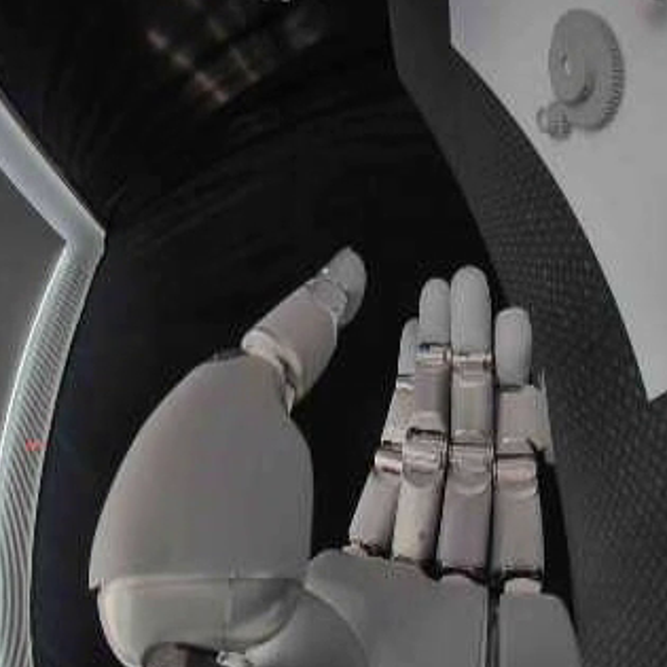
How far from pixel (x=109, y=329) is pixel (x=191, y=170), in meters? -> 0.915
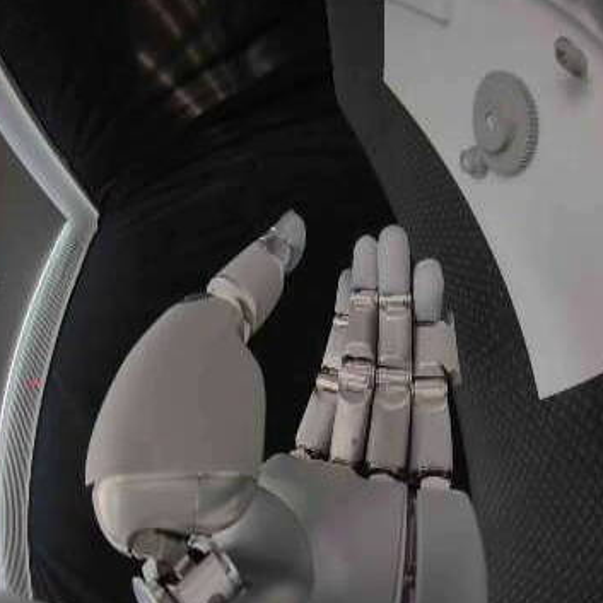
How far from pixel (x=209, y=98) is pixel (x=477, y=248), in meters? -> 1.597
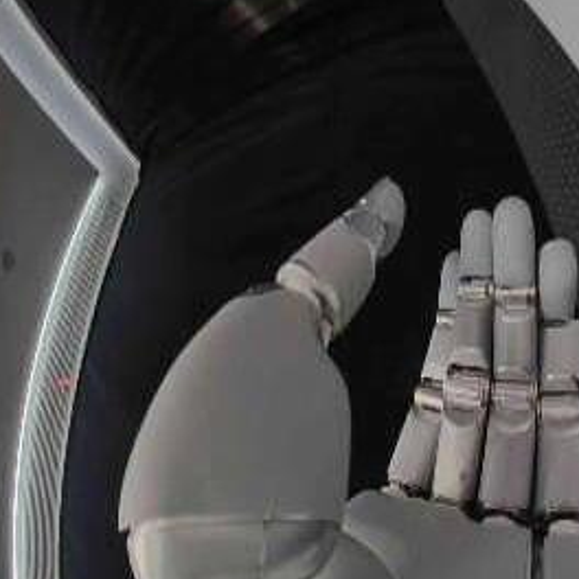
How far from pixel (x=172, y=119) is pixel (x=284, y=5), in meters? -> 0.928
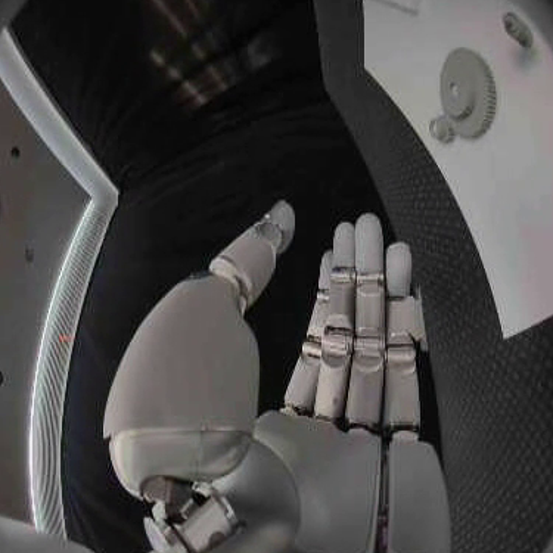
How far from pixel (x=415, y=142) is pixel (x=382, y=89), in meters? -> 0.102
